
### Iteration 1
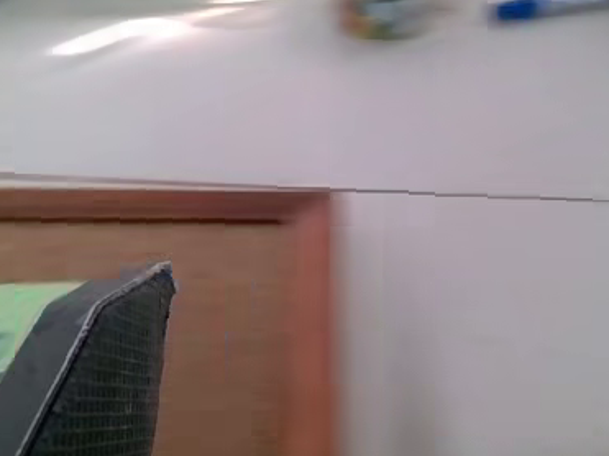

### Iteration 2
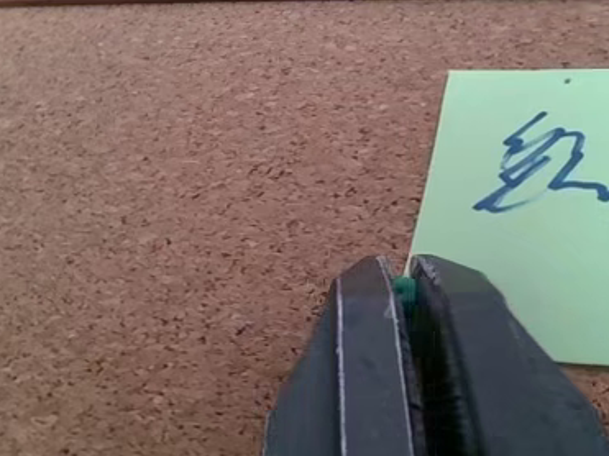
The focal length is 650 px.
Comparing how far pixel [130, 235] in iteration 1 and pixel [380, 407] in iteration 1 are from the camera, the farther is pixel [130, 235] in iteration 1.
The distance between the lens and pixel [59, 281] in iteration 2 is one hundred twenty-nine millimetres.
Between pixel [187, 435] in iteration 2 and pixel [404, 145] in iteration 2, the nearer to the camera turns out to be pixel [187, 435] in iteration 2.
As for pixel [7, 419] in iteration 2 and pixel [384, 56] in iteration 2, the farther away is pixel [384, 56] in iteration 2.
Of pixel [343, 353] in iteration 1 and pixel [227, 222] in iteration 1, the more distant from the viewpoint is pixel [227, 222] in iteration 1.
